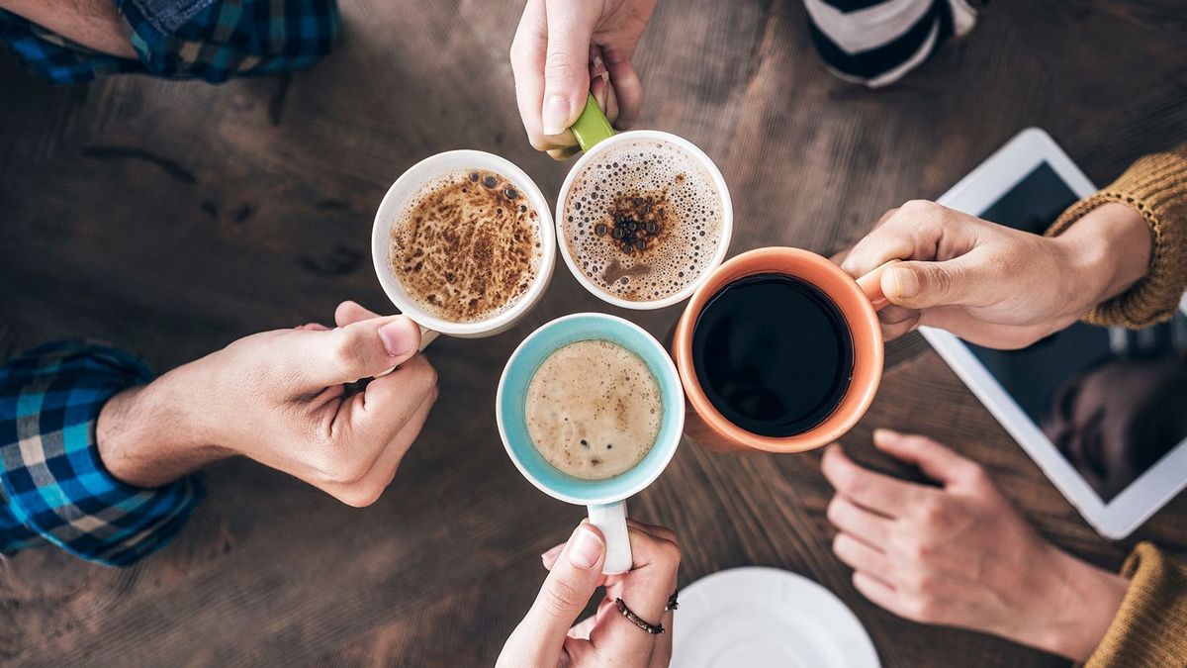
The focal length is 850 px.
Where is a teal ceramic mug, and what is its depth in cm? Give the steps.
Pixel: (566, 484)
Edge pixels: (569, 315), (621, 572)
Size in pixels = sqrt((621 - 569)^2 + (572 - 315)^2) = 262 px
Actual size ≈ 12.7 cm
Distance = focal length * actual size / size in pixels = 850 * 12.7 / 262 = 41.2 cm
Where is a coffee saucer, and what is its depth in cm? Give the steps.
Pixel: (767, 624)
Edge pixels: (677, 615), (868, 636)
Size in pixels = sqrt((868 - 677)^2 + (636 - 615)^2) = 192 px
Actual size ≈ 11.9 cm
Distance = focal length * actual size / size in pixels = 850 * 11.9 / 192 = 52.7 cm
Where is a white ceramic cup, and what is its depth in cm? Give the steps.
Pixel: (405, 199)
Edge pixels: (440, 153), (479, 336)
Size in pixels = sqrt((479 - 440)^2 + (336 - 153)^2) = 187 px
Actual size ≈ 9.0 cm
Distance = focal length * actual size / size in pixels = 850 * 9.0 / 187 = 40.9 cm
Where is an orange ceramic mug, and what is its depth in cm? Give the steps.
Pixel: (848, 307)
Edge pixels: (686, 432), (883, 266)
Size in pixels = sqrt((883 - 686)^2 + (432 - 266)^2) = 258 px
Actual size ≈ 11.6 cm
Distance = focal length * actual size / size in pixels = 850 * 11.6 / 258 = 38.2 cm
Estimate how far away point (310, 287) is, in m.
0.534
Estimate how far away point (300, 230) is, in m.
0.536
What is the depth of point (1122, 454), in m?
0.531
